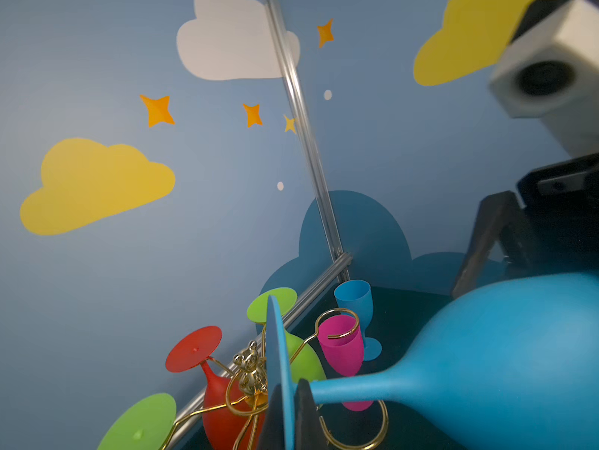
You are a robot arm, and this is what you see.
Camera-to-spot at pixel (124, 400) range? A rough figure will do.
17 inches
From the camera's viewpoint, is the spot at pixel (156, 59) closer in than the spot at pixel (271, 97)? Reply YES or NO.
YES
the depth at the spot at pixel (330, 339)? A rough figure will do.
19 inches
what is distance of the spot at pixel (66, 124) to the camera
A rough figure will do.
16 inches
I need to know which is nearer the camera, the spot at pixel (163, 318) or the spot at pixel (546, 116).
The spot at pixel (546, 116)
